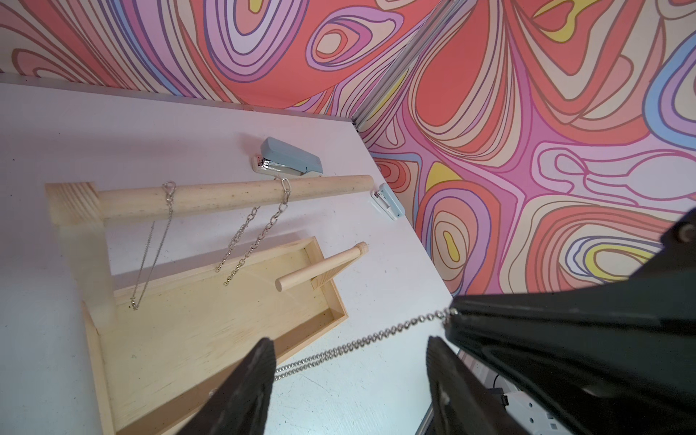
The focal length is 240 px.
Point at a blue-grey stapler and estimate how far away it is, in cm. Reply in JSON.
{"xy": [281, 160], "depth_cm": 48.7}
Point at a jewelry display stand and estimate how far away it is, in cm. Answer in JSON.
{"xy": [165, 351], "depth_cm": 28.8}
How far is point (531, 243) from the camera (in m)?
0.616
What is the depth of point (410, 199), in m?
0.820
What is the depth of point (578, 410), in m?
0.087
